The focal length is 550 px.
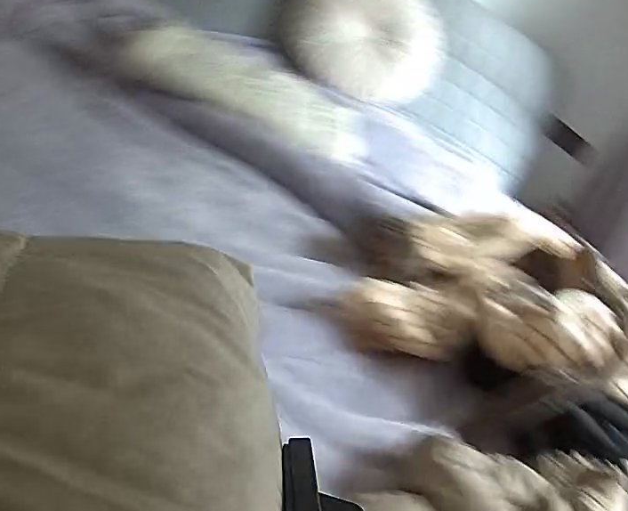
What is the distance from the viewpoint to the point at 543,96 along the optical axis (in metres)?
1.749

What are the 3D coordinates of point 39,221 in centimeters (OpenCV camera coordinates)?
(-27.0, -3.9, 49.6)

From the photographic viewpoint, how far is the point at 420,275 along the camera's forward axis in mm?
687

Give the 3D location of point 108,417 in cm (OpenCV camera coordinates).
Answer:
(-3.1, 2.4, 7.7)

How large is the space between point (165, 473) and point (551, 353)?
0.537 metres

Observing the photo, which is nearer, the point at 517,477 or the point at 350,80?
the point at 517,477

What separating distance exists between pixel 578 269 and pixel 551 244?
53mm

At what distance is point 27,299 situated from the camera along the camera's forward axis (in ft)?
0.311

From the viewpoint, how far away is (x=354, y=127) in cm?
107.8

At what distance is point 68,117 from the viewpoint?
0.705m

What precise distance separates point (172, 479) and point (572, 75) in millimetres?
2064

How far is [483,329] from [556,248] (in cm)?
24.3

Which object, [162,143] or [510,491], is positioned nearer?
[510,491]

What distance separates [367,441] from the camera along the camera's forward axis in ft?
1.506

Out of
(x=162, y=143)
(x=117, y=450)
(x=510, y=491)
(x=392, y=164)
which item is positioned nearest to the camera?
(x=117, y=450)

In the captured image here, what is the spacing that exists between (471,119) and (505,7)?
41.1 centimetres

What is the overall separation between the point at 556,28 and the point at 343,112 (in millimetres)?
1108

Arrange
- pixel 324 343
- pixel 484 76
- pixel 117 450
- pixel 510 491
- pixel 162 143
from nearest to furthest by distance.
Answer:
pixel 117 450
pixel 510 491
pixel 324 343
pixel 162 143
pixel 484 76

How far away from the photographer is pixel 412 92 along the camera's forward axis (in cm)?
158.2

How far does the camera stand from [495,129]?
5.695 ft

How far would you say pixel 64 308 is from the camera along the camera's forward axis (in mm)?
94

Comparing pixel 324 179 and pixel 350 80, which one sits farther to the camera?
pixel 350 80

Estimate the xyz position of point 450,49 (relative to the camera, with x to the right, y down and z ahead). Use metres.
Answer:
(0.424, -0.636, 1.571)
